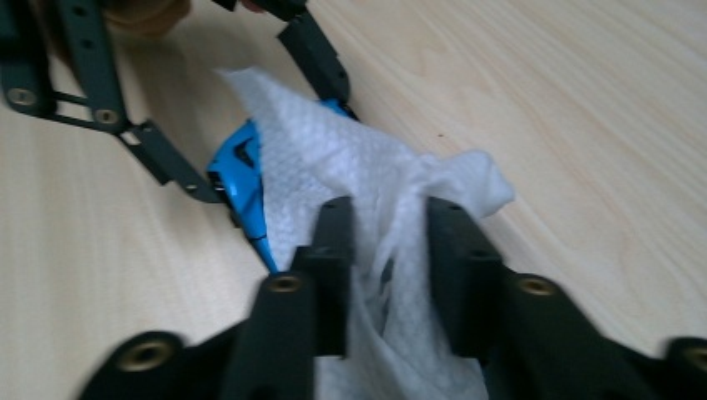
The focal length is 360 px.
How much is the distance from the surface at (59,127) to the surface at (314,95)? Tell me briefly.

Somewhere around 0.138 meters.

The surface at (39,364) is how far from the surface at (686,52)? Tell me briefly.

I get 0.332 meters.

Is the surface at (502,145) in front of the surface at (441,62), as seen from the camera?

yes

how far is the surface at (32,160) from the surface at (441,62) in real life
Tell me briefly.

~0.220 meters

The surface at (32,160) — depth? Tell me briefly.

Around 0.183 meters.

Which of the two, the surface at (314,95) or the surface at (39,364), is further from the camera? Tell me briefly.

The surface at (314,95) lies farther out.

